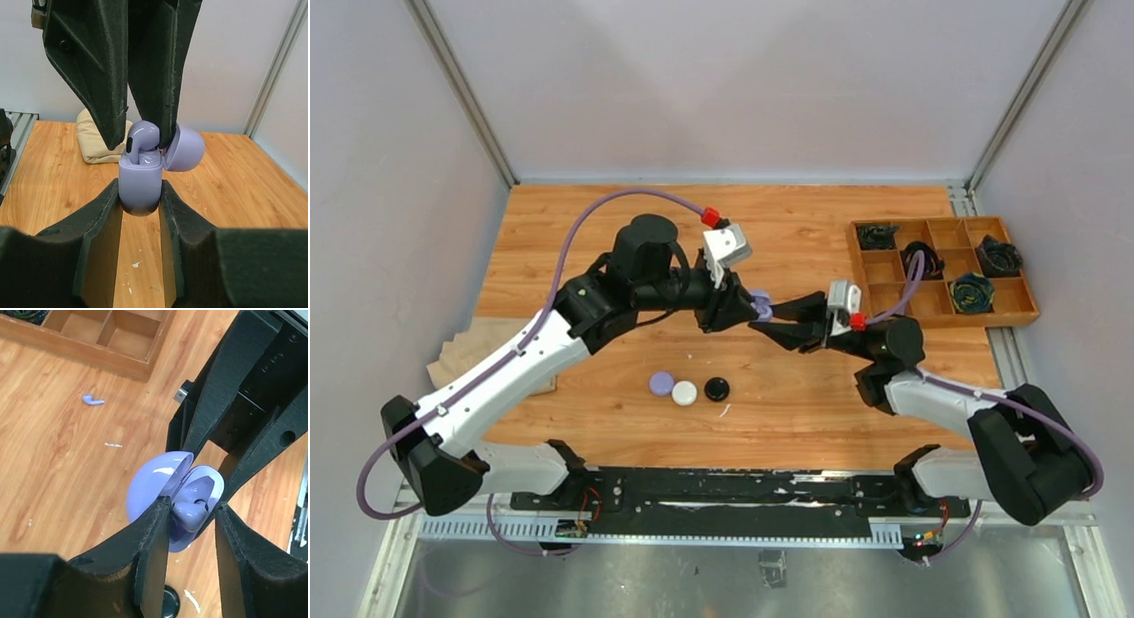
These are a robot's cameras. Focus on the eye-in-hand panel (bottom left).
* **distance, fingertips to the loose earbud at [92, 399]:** 390 millimeters
